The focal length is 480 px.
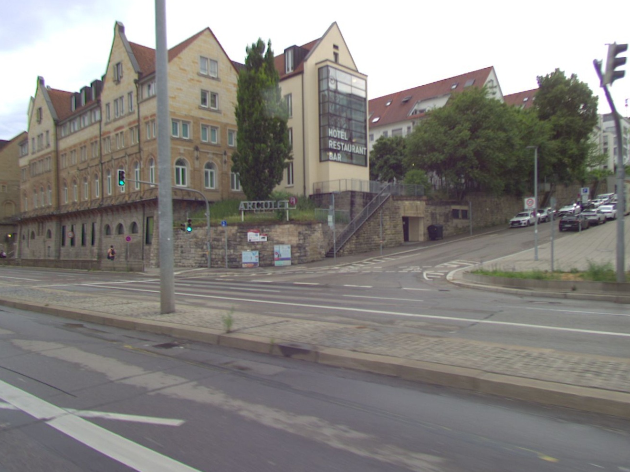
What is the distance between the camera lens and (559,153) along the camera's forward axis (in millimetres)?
71986

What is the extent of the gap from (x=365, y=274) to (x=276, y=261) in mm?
8931

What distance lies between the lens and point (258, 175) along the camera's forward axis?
120 feet

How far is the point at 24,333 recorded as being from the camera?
873cm

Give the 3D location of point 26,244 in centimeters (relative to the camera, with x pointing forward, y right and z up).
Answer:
(6326, -3821, -107)

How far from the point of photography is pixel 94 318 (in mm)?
10092

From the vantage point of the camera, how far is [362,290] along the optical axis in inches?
707

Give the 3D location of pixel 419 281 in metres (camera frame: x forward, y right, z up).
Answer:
(20.81, 4.57, -1.95)

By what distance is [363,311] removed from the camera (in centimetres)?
1156

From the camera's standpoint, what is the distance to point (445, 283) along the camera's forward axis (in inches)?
782

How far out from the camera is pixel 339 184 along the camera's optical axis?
1670 inches

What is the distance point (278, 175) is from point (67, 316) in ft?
89.3

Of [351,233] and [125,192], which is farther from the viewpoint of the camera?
[125,192]

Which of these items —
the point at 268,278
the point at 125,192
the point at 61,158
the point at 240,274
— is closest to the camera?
the point at 268,278

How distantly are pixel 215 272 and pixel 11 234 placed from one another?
59.9m

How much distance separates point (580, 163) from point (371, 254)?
54083mm

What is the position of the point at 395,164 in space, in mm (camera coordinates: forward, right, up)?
(58111, 9877, 8483)

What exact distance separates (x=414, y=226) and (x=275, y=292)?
1182 inches

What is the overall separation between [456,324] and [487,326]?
59 centimetres

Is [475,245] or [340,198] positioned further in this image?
[340,198]

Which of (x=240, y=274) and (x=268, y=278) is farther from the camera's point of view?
(x=240, y=274)

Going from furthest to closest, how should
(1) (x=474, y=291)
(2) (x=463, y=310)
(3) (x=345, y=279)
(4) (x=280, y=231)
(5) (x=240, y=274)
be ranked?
1. (4) (x=280, y=231)
2. (5) (x=240, y=274)
3. (3) (x=345, y=279)
4. (1) (x=474, y=291)
5. (2) (x=463, y=310)

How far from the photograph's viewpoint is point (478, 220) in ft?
172
